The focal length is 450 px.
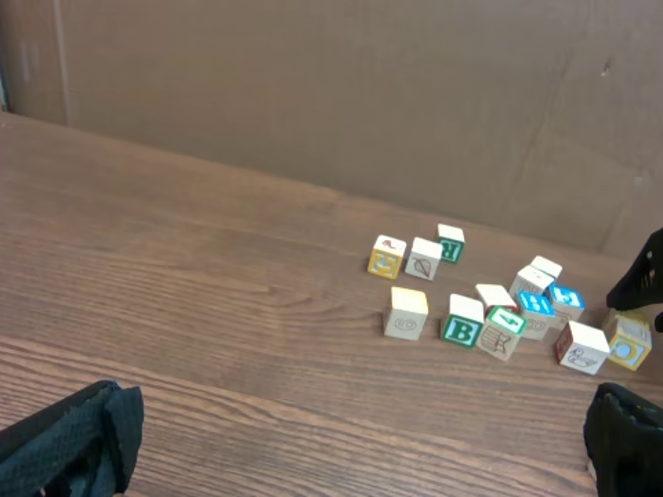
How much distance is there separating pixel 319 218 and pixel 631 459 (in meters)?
0.48

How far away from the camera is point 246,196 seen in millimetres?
557

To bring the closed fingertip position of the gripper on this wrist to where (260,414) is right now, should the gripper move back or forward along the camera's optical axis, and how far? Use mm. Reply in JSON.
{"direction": "forward", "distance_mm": 194}

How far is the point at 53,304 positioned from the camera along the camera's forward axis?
0.34 m

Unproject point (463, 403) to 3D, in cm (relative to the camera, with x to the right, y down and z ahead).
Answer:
(9.8, 11.5, 32.8)

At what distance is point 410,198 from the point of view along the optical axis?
0.64m

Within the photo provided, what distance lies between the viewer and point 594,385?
37.1 centimetres

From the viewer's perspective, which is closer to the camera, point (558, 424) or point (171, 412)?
point (171, 412)

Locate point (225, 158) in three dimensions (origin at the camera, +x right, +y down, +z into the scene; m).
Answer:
(-0.156, -0.134, 0.669)

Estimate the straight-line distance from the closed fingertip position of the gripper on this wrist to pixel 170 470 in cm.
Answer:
19.9

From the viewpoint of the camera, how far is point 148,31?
60.6 centimetres

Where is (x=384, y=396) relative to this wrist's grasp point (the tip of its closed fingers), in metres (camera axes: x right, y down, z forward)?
(0.036, 0.073, 0.227)

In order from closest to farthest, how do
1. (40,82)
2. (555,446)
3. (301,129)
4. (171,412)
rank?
(171,412) → (555,446) → (301,129) → (40,82)

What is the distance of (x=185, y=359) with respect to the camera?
31.8cm

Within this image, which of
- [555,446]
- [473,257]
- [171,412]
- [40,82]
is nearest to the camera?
[171,412]

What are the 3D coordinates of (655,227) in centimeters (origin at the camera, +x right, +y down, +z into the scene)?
(43.7, -2.9, 58.5)

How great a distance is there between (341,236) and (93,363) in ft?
0.94

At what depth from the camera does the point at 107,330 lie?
0.33 m

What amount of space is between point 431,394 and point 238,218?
286 mm

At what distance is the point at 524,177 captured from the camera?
58.8cm

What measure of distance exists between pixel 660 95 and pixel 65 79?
0.80 metres

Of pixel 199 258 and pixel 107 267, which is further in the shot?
pixel 199 258

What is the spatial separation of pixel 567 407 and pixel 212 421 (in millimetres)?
267

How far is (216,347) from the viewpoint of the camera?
1.094ft

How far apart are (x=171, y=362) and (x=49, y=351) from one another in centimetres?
7.9

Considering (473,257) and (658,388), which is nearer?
(658,388)

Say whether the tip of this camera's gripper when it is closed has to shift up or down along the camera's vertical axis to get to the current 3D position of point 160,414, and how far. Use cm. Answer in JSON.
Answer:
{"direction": "down", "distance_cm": 6.8}
